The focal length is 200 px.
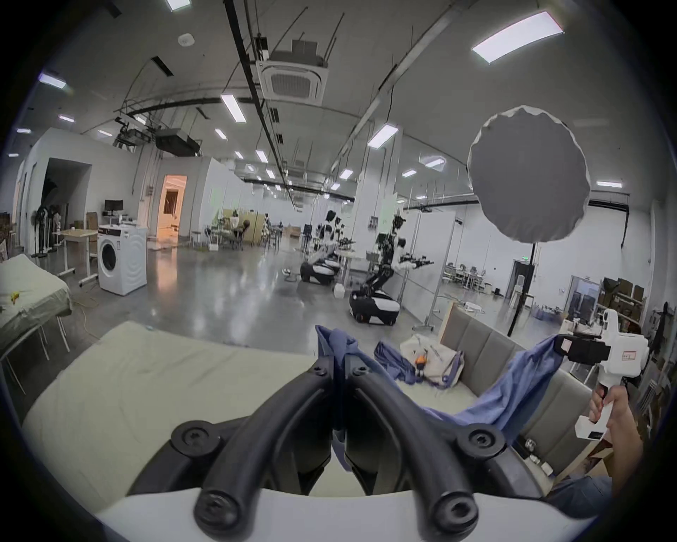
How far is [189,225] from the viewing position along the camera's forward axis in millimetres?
5332

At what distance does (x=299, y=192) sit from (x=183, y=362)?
736.4 cm

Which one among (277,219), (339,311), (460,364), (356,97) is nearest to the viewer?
(460,364)

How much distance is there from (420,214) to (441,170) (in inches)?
205.28

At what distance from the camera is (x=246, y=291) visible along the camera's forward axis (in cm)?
298.2

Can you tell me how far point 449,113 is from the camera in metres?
3.751

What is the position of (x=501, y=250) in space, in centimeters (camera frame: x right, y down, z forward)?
(716.8, -96.9, 689.8)

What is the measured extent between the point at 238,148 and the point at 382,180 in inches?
221.02

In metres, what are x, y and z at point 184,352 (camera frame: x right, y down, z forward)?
(-0.731, 0.382, 0.718)

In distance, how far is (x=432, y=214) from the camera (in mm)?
3015

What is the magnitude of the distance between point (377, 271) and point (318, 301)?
1.100m

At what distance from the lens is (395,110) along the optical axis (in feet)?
14.613

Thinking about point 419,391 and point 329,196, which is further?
point 329,196

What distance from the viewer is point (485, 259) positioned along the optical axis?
25.001 ft

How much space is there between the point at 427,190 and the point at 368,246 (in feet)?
14.380

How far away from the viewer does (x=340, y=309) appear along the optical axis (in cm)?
306.3

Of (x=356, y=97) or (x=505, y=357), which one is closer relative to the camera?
(x=505, y=357)

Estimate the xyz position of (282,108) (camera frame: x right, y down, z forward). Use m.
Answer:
(-1.845, -5.414, 5.000)

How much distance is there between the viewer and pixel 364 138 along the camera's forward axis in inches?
226.75

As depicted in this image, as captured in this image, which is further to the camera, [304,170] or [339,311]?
[304,170]

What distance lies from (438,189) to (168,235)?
10845 mm

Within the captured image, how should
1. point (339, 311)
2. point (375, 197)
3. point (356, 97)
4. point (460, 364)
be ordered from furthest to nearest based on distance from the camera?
point (375, 197)
point (356, 97)
point (339, 311)
point (460, 364)

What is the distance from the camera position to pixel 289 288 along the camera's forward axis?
3550mm
